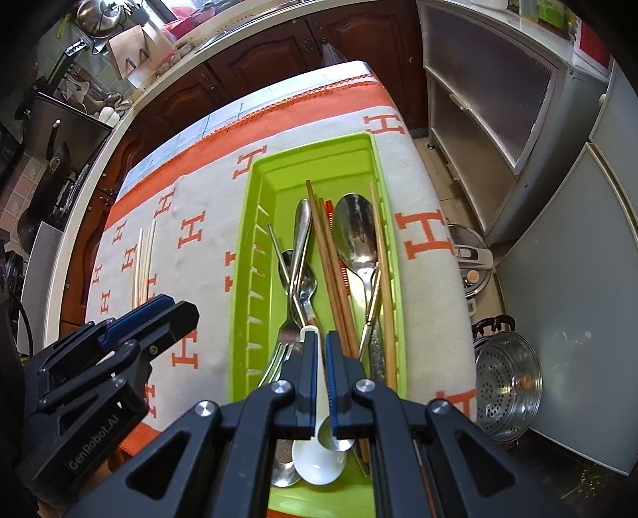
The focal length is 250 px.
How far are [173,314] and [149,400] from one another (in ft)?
0.729

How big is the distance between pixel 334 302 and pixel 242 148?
0.270 m

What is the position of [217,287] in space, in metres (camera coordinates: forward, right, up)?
(0.238, -0.107, -0.014)

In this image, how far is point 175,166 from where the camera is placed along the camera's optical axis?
14.29 inches

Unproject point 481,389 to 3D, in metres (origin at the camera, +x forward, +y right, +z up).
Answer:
(0.474, 0.413, -0.293)

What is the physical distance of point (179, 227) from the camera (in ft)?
0.965

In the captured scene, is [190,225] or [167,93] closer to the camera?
[190,225]

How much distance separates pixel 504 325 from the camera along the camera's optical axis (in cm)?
50.2

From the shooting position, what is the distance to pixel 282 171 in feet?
0.736

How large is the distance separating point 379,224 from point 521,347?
59.9 centimetres

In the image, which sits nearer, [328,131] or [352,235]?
[352,235]

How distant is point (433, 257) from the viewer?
0.594 ft

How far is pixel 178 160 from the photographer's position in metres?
0.366

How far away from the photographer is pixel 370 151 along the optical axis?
199mm

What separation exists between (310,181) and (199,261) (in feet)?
0.506

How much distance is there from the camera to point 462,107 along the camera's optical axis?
456 mm

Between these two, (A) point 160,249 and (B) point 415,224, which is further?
(A) point 160,249

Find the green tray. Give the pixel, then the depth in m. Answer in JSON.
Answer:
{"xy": [243, 247], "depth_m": 0.188}
